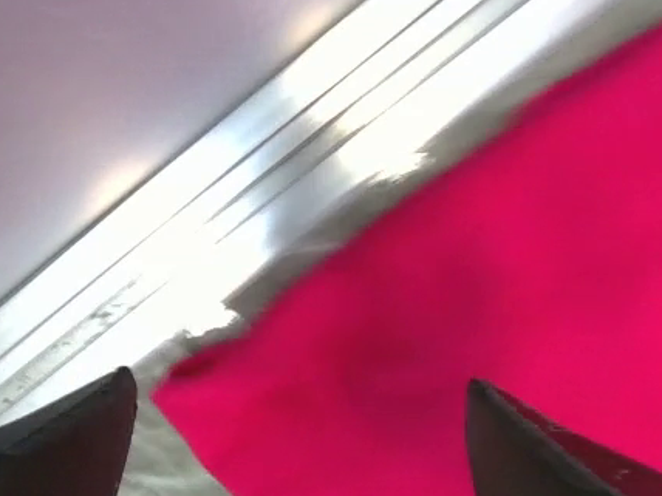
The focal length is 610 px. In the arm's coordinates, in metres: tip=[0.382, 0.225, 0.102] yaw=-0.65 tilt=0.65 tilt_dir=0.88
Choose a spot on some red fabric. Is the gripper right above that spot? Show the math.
Red fabric: pixel (611, 266)
Going straight down, the gripper lands at: (303, 306)
Offset right in the picture ≈ 0.121 m
Offset up in the picture ≈ 0.018 m
Picture right, in the arm's axes = (cos(yaw), sin(yaw)) = (cos(-0.65), sin(-0.65)) = (0.796, -0.605)
Picture up, in the arm's axes = (-sin(yaw), cos(yaw)) = (0.605, 0.796)
Move = offset right × picture right + offset up × picture up = 0.121 × (0.796, -0.605) + 0.018 × (0.605, 0.796) = (0.107, -0.059) m
Target = tip + move = (0.382, 0.225) + (0.107, -0.059) = (0.489, 0.166) m
Distance to move = √(0.107² + (-0.059)²) = 0.122 m
Lined up (within 0.02 m)? 0.122 ≥ 0.02, so no
